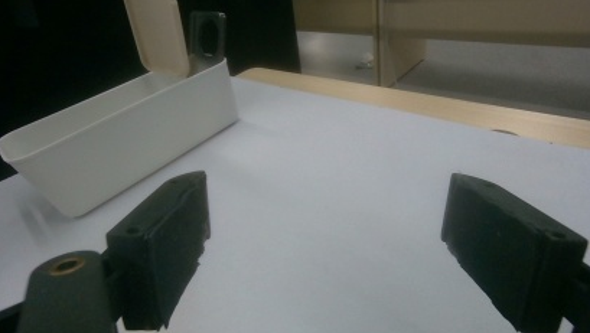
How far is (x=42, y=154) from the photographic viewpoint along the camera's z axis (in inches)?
12.45

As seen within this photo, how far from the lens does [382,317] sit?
8.61 inches

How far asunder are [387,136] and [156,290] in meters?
0.36

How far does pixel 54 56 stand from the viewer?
0.79 m

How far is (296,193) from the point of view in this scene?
0.34m

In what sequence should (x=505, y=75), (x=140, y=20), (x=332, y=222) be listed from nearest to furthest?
(x=332, y=222)
(x=140, y=20)
(x=505, y=75)

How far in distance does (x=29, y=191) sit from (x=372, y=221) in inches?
18.22

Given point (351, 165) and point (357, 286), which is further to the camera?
point (351, 165)

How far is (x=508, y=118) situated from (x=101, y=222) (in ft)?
1.68

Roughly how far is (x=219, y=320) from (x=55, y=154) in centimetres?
24.6

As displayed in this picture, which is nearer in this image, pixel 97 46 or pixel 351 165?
pixel 351 165

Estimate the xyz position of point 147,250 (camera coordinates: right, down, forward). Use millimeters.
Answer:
(-30, 17, 64)

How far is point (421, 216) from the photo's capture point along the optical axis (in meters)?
0.28

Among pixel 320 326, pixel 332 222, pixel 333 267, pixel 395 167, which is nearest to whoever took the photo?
pixel 320 326

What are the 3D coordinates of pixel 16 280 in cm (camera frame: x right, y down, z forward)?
(-27.3, 11.2, 30.8)

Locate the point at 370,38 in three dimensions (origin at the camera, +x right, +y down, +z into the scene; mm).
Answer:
(667, -1142, 2780)

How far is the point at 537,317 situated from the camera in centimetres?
6.8

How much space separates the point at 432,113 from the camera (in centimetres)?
45.0

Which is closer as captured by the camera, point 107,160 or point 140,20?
point 107,160

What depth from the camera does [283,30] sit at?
4.779ft

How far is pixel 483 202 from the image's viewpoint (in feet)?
0.27

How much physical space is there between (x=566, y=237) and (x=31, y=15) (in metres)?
0.52

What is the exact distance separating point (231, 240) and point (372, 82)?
1.99 metres
